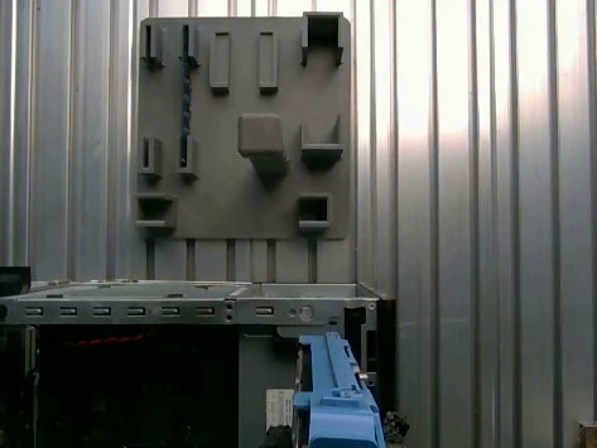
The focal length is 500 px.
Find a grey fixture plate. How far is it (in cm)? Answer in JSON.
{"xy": [265, 176], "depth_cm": 48.2}
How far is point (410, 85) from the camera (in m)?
0.492
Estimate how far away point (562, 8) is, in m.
0.493
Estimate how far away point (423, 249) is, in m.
0.487
